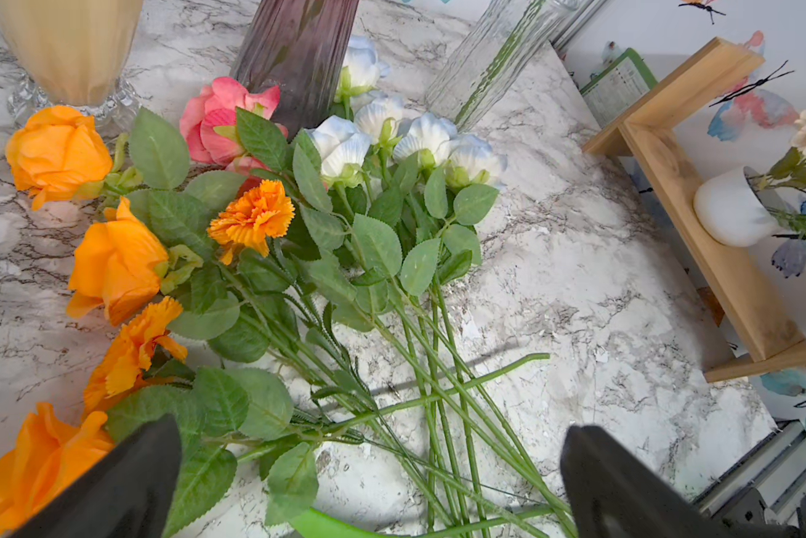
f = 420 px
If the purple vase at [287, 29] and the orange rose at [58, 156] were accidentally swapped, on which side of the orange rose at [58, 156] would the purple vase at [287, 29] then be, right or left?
Left.
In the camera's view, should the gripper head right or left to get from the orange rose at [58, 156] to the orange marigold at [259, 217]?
Right.
